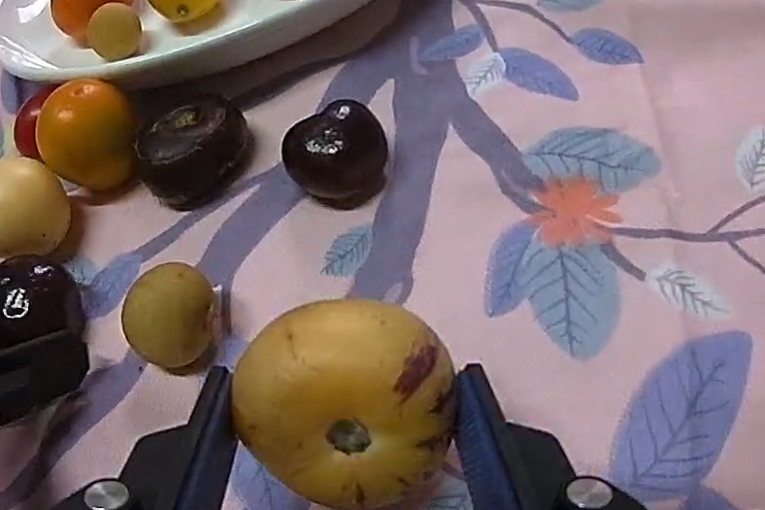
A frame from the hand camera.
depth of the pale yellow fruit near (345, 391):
10.4 centimetres
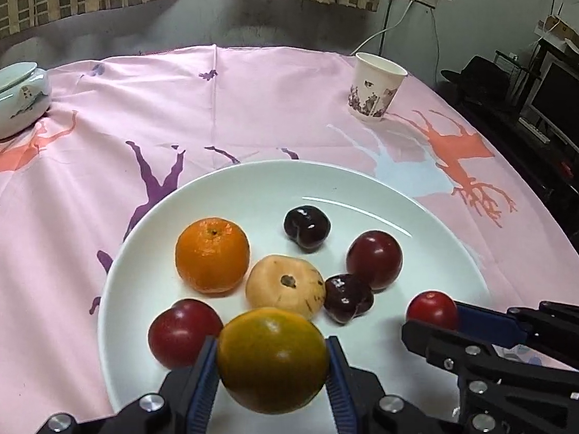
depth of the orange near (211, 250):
17.8 centimetres
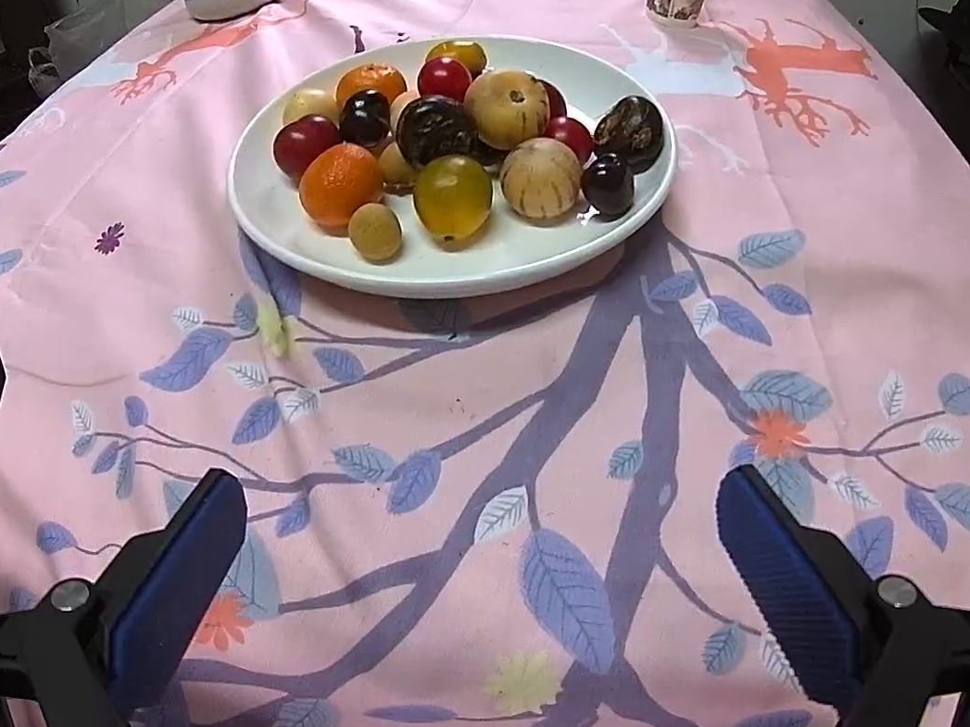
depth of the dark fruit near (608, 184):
27.2 centimetres
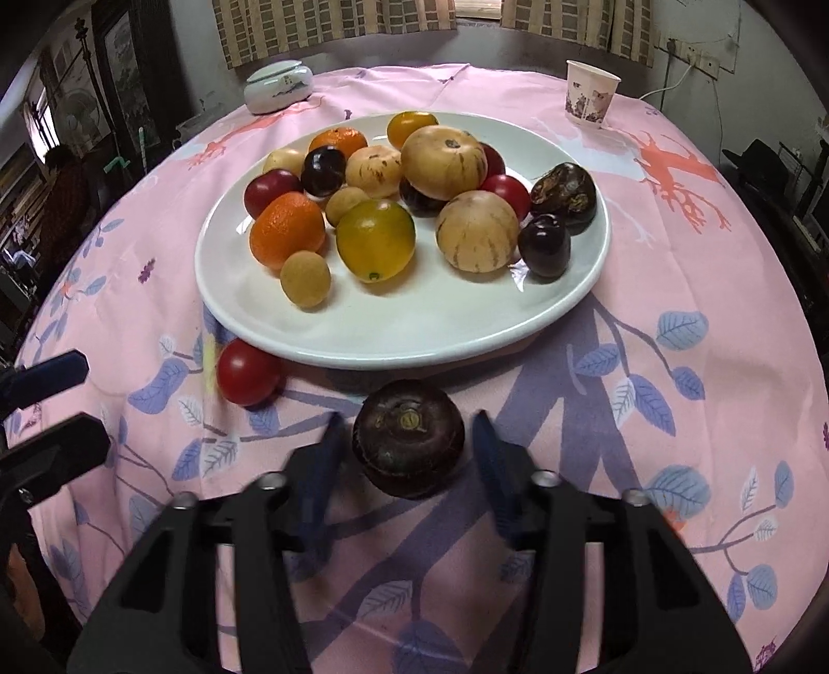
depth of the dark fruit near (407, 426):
10.8 centimetres
